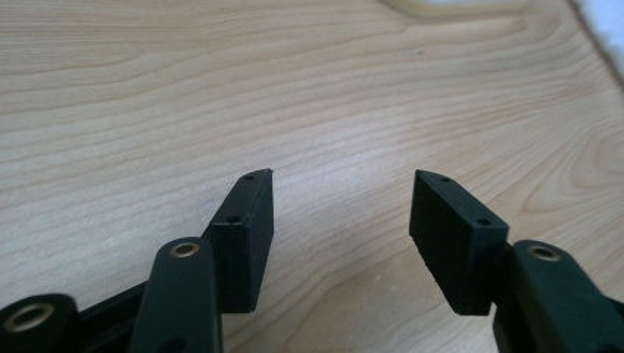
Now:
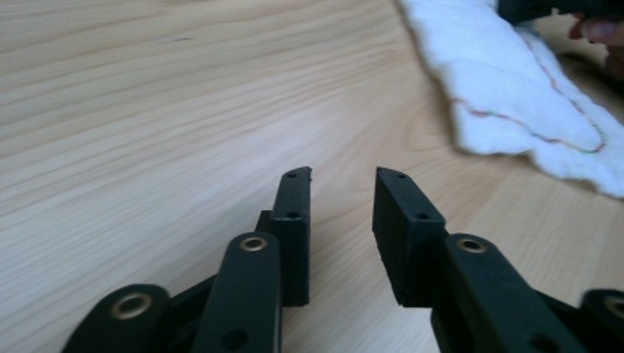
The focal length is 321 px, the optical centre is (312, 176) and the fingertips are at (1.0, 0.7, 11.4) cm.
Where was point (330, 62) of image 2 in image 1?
[527, 85]
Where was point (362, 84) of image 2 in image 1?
[555, 108]
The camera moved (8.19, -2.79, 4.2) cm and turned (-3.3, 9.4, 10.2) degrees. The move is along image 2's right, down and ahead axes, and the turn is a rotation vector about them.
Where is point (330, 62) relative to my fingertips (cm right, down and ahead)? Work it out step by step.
Same point in image 1: (527, 85)
Lens distortion: small
Without the rotation = (527, 85) rotated by (3.3, -9.4, -10.2) degrees = (442, 43)
Shift in x = 442 − 330 = 112 px
Pixels from centre = 442 − 312 = 130 px
Depth = (focal length × move right − pixels from centre × move ahead) ÷ shift = (321 × 8.19 − 130 × 4.2) ÷ 112 = (2628.99 − 546) ÷ 112 = 2082.99 ÷ 112 = 18.6 cm
Right of the camera = (x − centre x) × depth ÷ focal length = (330 − 312) × 18.6 ÷ 321 = 1.0 cm
Down from the camera = (y − centre y) × depth ÷ focal length = (62 − 176) × 18.6 ÷ 321 = -6.6 cm
Offset = (right, down, depth) − fingertips = (1.0, -6.6, 18.6) − (1.0, 0.7, 11.4) = (0.0, -7.3, 7.2) cm
Between the fingers? no
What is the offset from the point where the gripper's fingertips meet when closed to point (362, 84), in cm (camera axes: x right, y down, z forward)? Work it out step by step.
Same point in image 1: (555, 108)
Lens distortion: small
Without the rotation = (555, 108) rotated by (3.3, -9.4, -10.2) degrees = (469, 62)
Shift in x = 469 − 362 = 107 px
Pixels from centre = 469 − 312 = 157 px
Depth = (focal length × move right − pixels from centre × move ahead) ÷ shift = (321 × 8.19 − 157 × 4.2) ÷ 107 = (2628.99 − 659.4) ÷ 107 = 1969.59 ÷ 107 = 18.4 cm
Right of the camera = (x − centre x) × depth ÷ focal length = (362 − 312) × 18.4 ÷ 321 = 2.9 cm
Down from the camera = (y − centre y) × depth ÷ focal length = (84 − 176) × 18.4 ÷ 321 = -5.3 cm
Offset = (right, down, depth) − fingertips = (2.9, -5.3, 18.4) − (1.0, 0.7, 11.4) = (1.9, -6.0, 7.0) cm
Between the fingers? no
